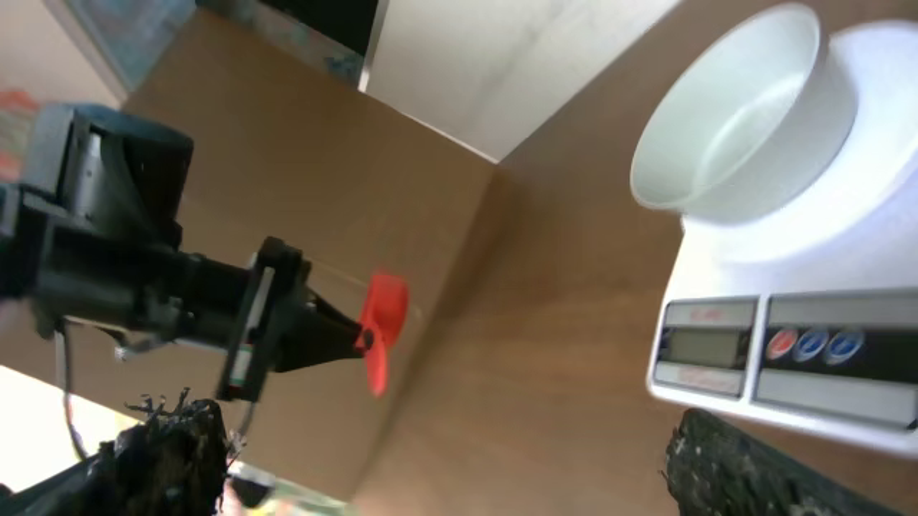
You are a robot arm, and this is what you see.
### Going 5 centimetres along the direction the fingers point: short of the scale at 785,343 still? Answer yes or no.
Yes.

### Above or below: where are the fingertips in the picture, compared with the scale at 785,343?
Below.

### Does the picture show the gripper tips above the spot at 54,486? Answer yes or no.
Yes.

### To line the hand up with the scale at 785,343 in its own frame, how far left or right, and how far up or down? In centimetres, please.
Right by 16.2 centimetres; down by 6.2 centimetres.

